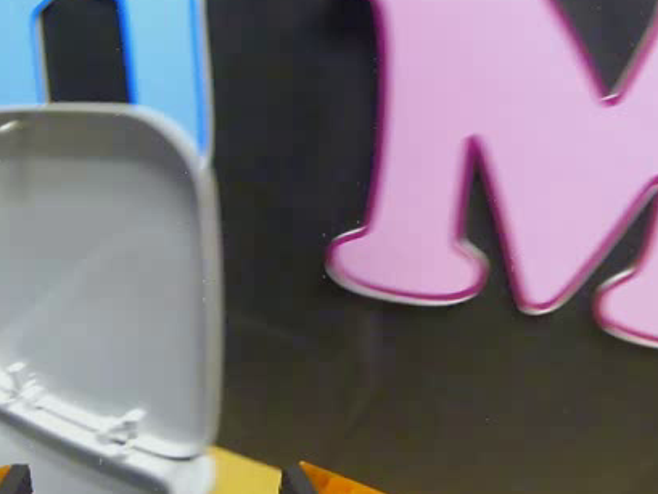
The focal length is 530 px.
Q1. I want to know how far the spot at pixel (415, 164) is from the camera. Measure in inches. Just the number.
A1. 14.2

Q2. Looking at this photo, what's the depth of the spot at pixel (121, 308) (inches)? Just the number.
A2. 8.7

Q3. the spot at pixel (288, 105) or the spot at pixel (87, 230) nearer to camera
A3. spot at pixel (87, 230)

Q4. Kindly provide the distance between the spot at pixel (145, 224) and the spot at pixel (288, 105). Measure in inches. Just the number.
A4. 8.2

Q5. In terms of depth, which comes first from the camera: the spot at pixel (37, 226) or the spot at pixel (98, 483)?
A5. spot at pixel (37, 226)

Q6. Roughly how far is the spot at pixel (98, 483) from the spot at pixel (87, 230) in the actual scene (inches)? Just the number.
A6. 7.3

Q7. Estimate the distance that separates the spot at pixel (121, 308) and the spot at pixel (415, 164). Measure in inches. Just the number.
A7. 9.2

